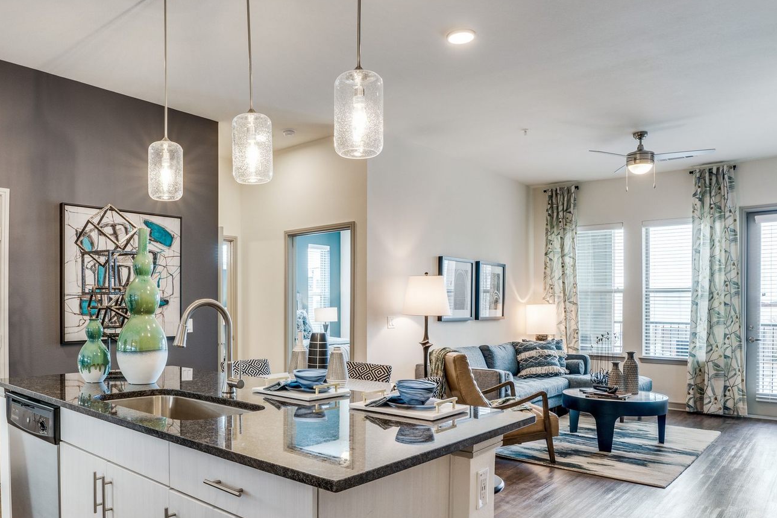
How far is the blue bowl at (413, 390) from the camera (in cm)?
197.9
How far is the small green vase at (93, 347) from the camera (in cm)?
267.2
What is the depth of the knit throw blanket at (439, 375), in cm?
352.3
